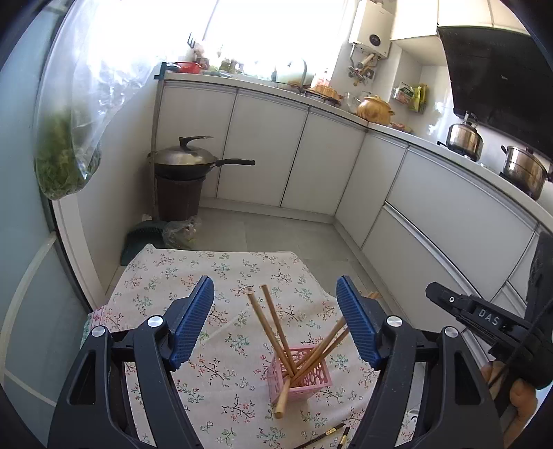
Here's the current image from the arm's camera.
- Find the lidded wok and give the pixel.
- (186, 160)
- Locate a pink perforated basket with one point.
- (304, 374)
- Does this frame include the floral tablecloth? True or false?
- true
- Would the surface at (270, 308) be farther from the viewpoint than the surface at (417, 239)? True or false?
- false
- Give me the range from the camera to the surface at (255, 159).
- 1157 millimeters
